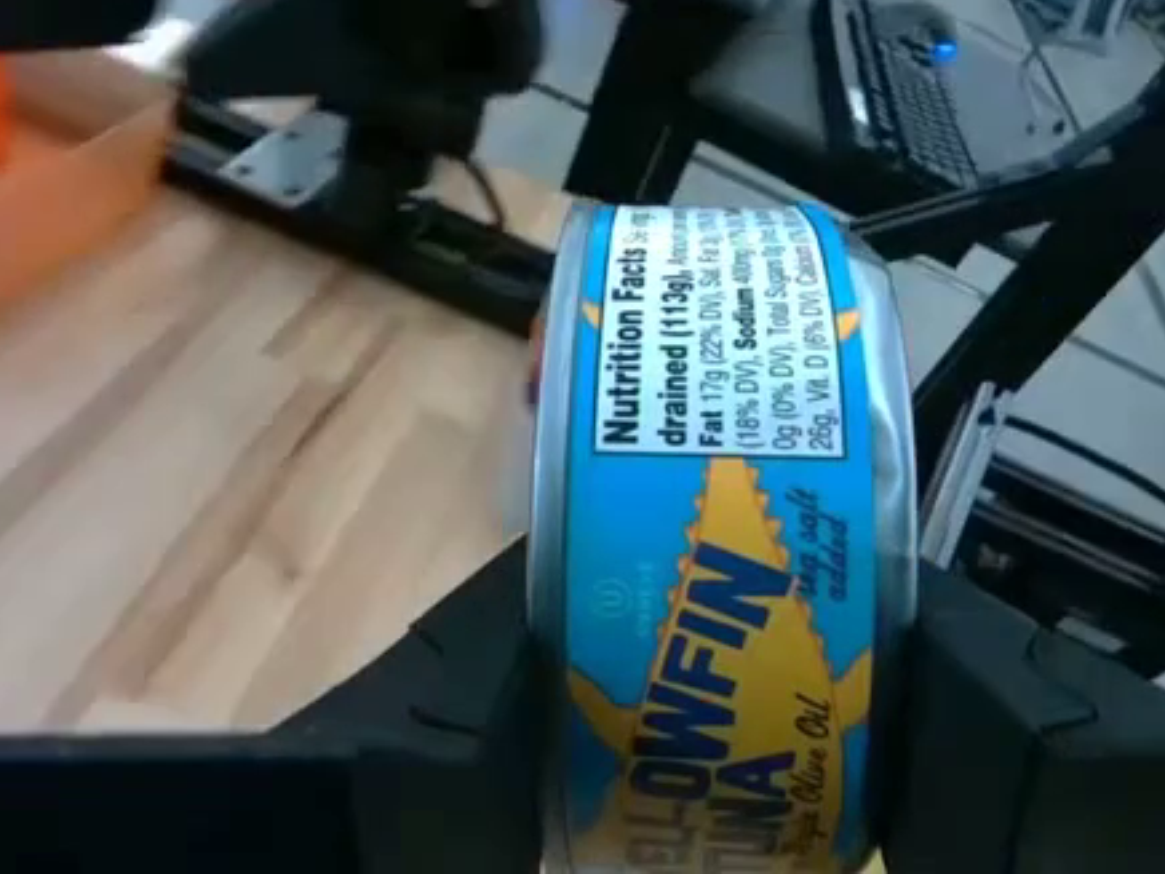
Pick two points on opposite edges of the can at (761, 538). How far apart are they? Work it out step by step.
Real size ≈ 3.5 cm
Opposite edges: (530, 538), (915, 538)
Apparent size = 915 - 530 = 385 px
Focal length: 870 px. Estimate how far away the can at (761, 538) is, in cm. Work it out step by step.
Distance from the camera = focal length * real size / apparent size = 870 * 3.5 / 385 = 7.9 cm
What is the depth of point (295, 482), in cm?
40.7
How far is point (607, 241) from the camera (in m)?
0.093
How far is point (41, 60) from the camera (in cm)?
48.6
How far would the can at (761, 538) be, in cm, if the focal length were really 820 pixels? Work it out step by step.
Distance from the camera = focal length * real size / apparent size = 820 * 3.5 / 385 = 7.5 cm
